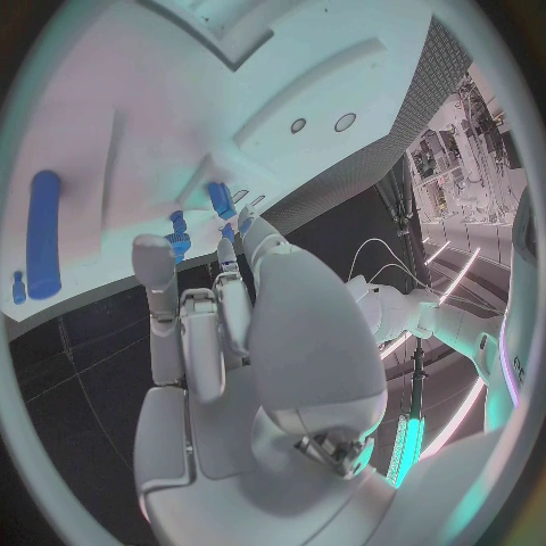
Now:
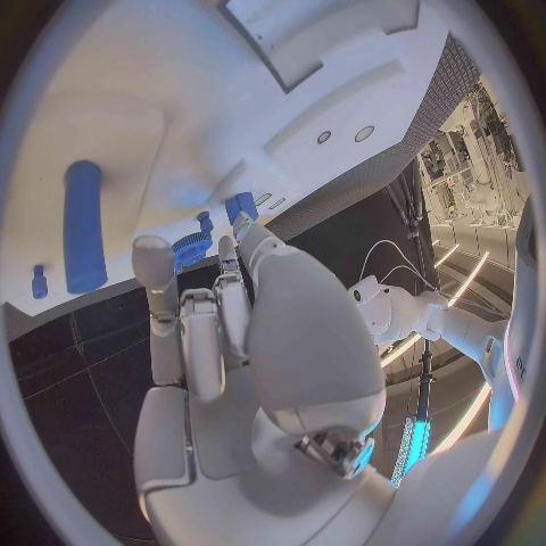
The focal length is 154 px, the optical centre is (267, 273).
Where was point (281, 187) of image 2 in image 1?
[258, 183]
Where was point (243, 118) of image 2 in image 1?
[202, 109]
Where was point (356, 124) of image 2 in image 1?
[335, 111]
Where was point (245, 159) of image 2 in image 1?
[211, 154]
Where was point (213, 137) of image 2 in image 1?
[171, 132]
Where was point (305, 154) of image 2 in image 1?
[279, 145]
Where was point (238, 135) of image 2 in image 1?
[199, 128]
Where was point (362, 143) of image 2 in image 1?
[344, 134]
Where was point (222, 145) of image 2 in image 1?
[183, 140]
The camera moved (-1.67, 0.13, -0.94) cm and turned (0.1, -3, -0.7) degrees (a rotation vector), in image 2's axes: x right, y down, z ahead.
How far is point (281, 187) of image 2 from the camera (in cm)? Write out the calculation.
Match in image 1: (258, 183)
Lens distortion: too large to triangulate
Depth ≈ 16.2 cm
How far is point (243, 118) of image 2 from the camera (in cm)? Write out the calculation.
Match in image 1: (202, 109)
Lens distortion: too large to triangulate
Depth ≈ 7.1 cm
